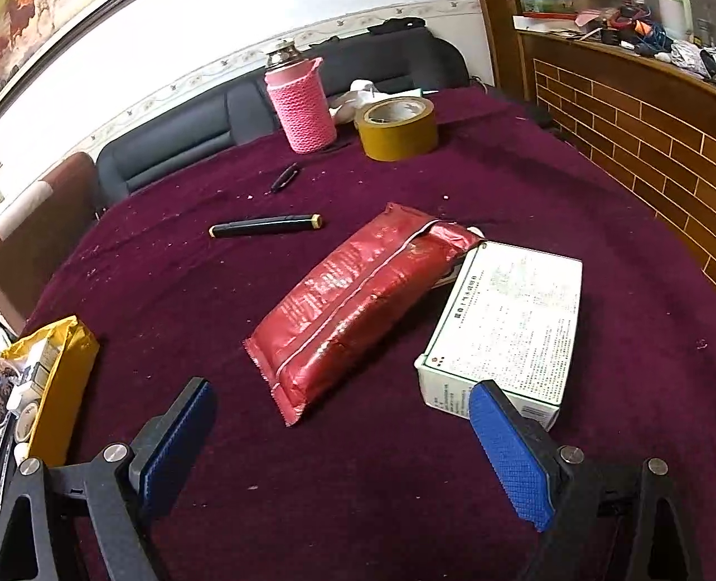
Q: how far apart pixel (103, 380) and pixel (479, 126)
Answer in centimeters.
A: 55.4 centimeters
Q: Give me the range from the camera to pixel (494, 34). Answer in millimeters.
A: 1129 millimeters
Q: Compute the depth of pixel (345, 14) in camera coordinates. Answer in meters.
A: 1.234 meters
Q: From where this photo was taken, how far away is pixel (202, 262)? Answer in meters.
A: 0.356 meters
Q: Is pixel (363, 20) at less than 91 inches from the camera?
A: yes
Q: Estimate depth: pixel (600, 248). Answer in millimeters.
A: 229 millimeters
